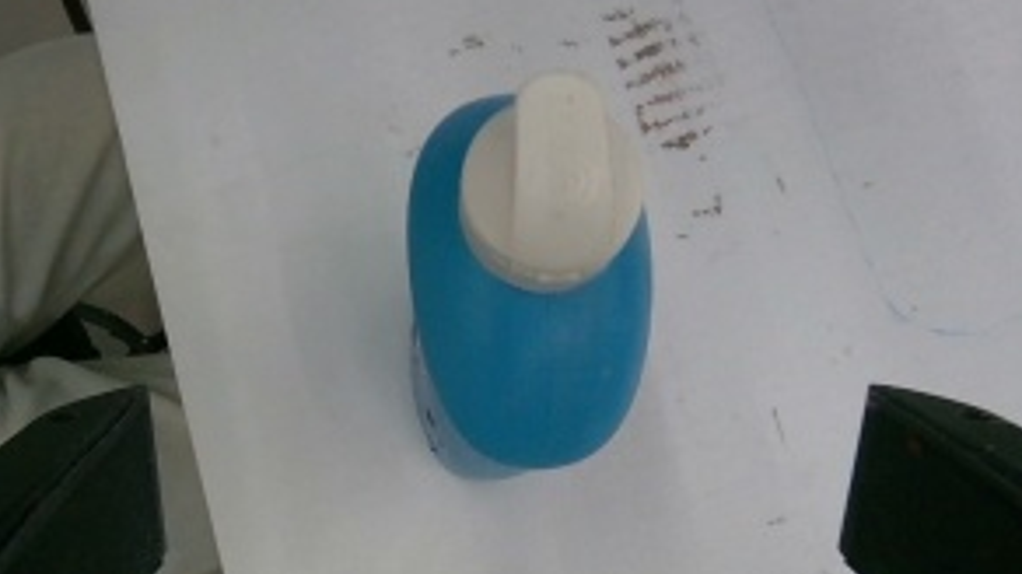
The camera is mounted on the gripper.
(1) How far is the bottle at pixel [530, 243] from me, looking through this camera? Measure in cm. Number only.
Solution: 13.0
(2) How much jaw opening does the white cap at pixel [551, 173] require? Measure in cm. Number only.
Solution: 3.2
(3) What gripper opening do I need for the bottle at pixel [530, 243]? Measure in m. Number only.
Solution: 0.049
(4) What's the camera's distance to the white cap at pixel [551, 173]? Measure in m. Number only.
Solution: 0.125
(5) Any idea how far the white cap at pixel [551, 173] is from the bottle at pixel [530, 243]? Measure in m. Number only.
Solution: 0.012
